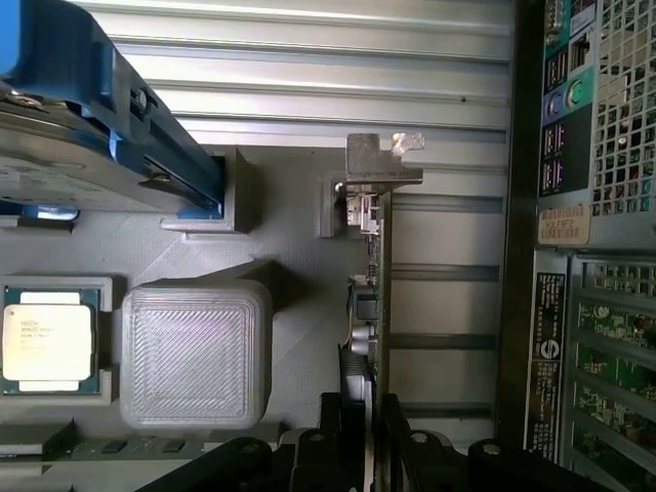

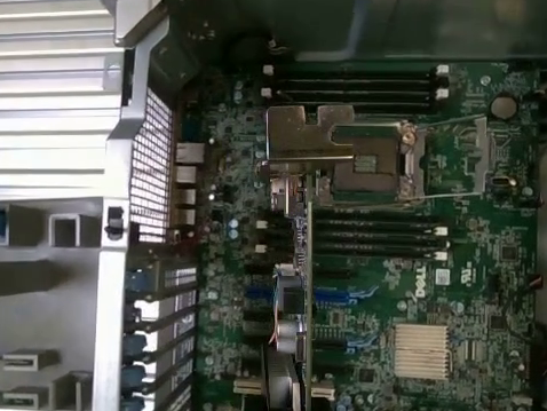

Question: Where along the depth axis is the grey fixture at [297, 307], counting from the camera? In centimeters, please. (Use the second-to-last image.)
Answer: The photo places the grey fixture at [297, 307] at a depth of 21.8 cm.

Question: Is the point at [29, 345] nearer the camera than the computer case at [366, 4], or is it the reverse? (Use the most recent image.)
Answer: Weighing the point at [29, 345] against the computer case at [366, 4] for camera distance, the nearer is the computer case at [366, 4].

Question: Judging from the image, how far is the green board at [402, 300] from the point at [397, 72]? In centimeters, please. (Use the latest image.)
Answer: As the crow flies, the green board at [402, 300] to the point at [397, 72] is 19.6 cm.

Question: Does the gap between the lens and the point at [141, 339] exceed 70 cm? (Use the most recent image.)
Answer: nope

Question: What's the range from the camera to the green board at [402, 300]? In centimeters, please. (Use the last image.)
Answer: From where the picture was taken, the green board at [402, 300] is about 38.5 cm away.

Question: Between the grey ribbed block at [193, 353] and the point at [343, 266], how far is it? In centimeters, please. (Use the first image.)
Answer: The vector from the point at [343, 266] to the grey ribbed block at [193, 353] has a length of 14.8 cm.

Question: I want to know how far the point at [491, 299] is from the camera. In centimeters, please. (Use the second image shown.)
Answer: The range from the camera to the point at [491, 299] is 38.0 cm.

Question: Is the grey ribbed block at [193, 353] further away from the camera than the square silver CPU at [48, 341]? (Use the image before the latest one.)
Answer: nope

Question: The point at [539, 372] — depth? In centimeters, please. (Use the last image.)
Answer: The distance between the lens and the point at [539, 372] is 37.0 cm.

